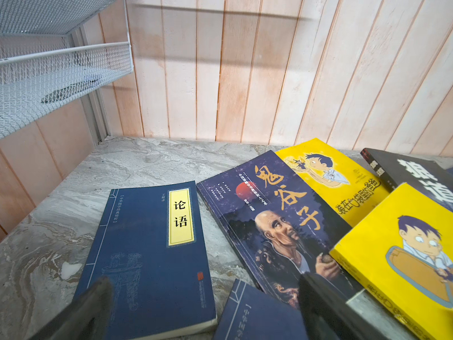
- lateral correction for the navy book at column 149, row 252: Left
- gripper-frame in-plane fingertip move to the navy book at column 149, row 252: Left: 6 centimeters and down: 8 centimeters
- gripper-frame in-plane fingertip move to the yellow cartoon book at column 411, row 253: Right: 21 centimeters and down: 7 centimeters
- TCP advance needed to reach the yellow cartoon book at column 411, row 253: 8 centimeters
